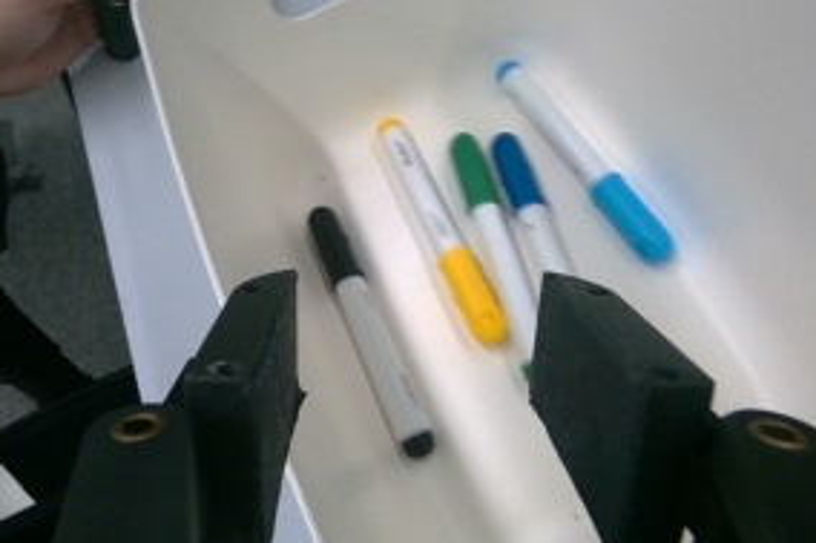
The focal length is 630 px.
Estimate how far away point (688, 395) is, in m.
0.071
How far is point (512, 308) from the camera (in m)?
0.283
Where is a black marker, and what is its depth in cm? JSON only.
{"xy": [366, 328], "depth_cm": 28.7}
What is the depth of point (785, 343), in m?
0.248
